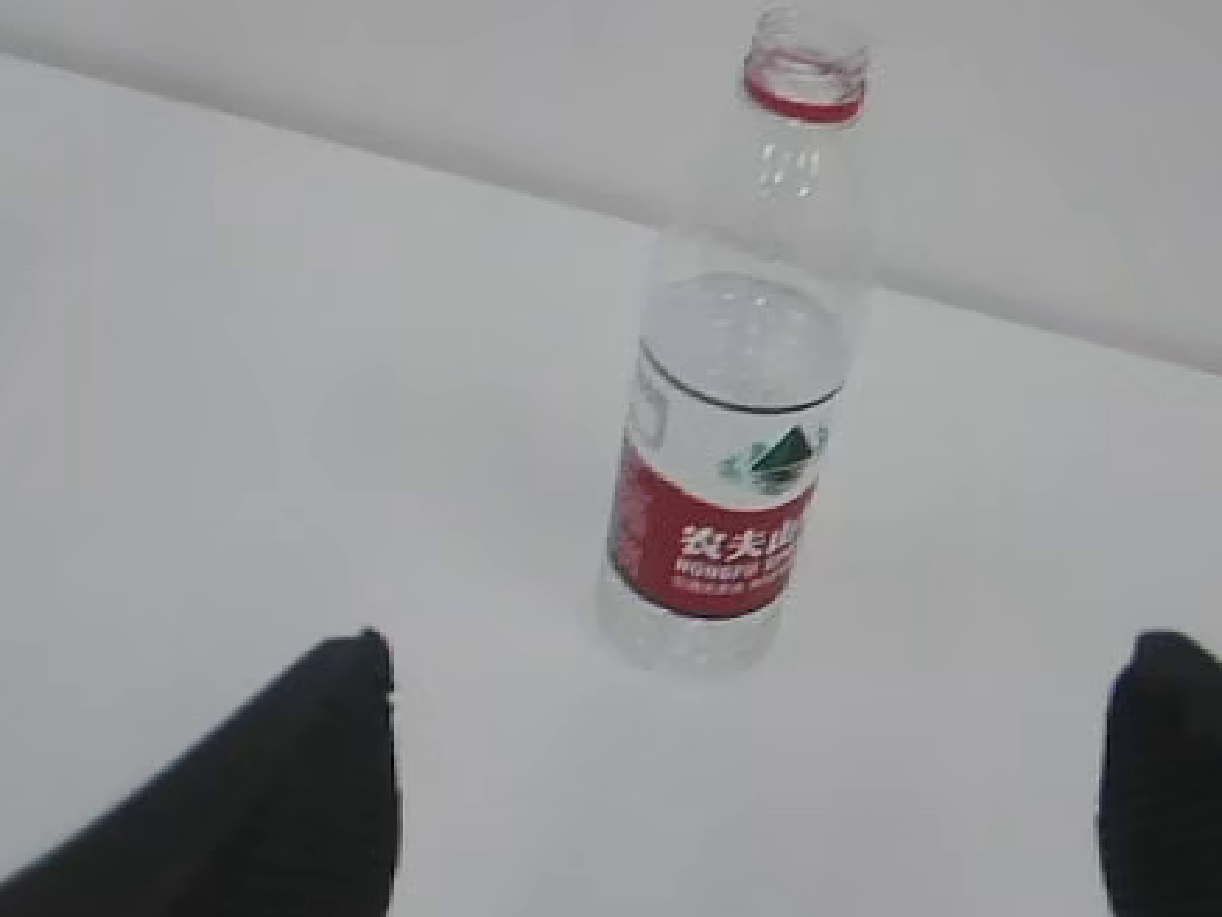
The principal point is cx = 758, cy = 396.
Input: In mm, what is the displacement from the camera's optical center to the bottle? Use the axes x right, y down, z forward.
Output: (1, -33, 362)
Input: Give three numbers, x, y, z, in mm: the position of the red-and-white label relative to the camera, with axes x right, y down, z forward.
Output: (-12, 23, 392)
